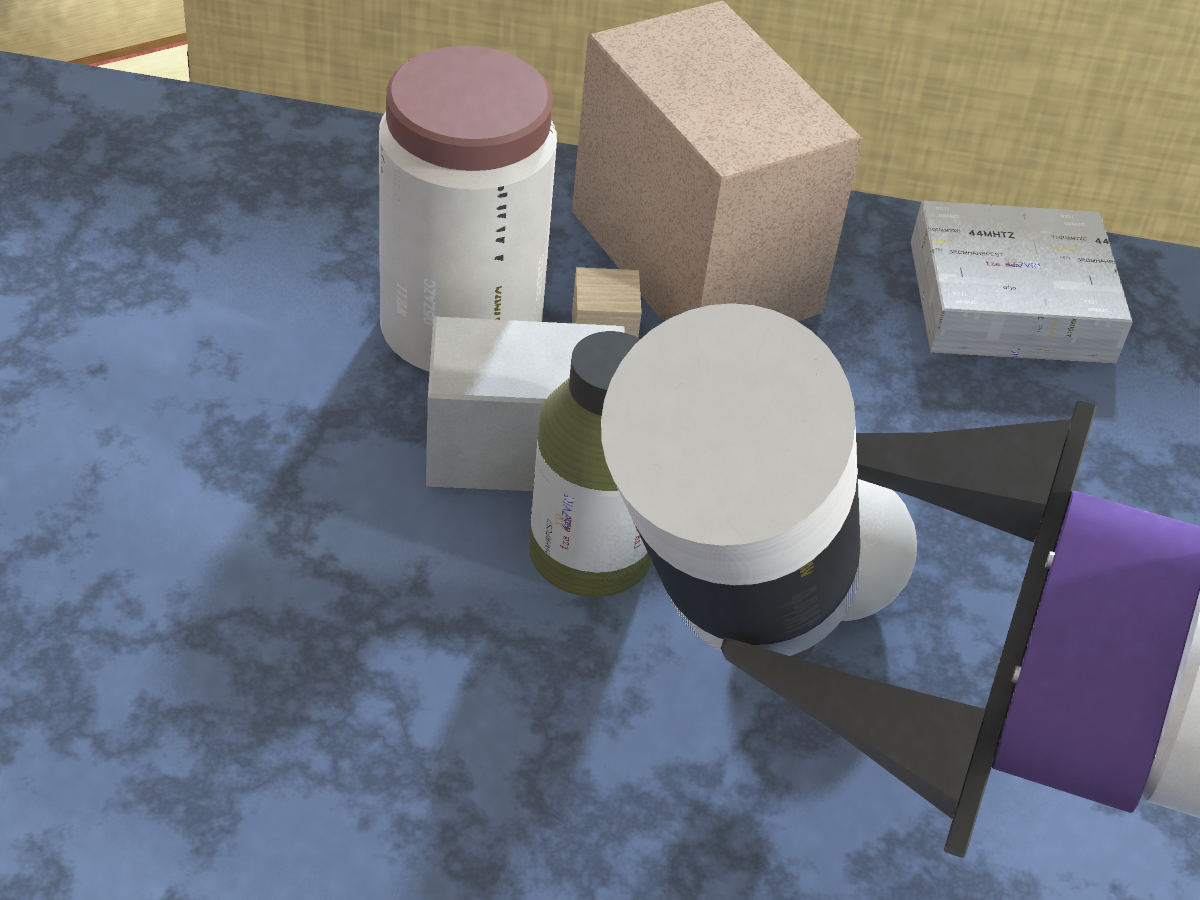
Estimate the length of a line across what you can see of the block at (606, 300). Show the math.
Actual size ≈ 2.8 cm
Edge pixels: (573, 297), (640, 304)
Size in pixels = sqrt((640 - 573)^2 + (304 - 297)^2) = 67 px
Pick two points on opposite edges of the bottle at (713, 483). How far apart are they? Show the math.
Actual size ≈ 5.8 cm
Edge pixels: (618, 488), (857, 477)
Size in pixels = sqrt((857 - 618)^2 + (488 - 477)^2) = 239 px
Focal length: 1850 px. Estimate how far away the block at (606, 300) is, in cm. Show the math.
Distance = focal length * actual size / size in pixels = 1850 * 2.8 / 67 = 77.3 cm
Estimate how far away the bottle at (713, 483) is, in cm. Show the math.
Distance = focal length * actual size / size in pixels = 1850 * 5.8 / 239 = 44.9 cm
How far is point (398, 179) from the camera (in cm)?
70.9
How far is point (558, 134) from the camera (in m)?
1.333
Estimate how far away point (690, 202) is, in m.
0.756
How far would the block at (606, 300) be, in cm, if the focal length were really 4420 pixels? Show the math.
Distance = focal length * actual size / size in pixels = 4420 * 2.8 / 67 = 184.7 cm
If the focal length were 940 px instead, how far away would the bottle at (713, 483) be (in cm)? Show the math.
Distance = focal length * actual size / size in pixels = 940 * 5.8 / 239 = 22.8 cm
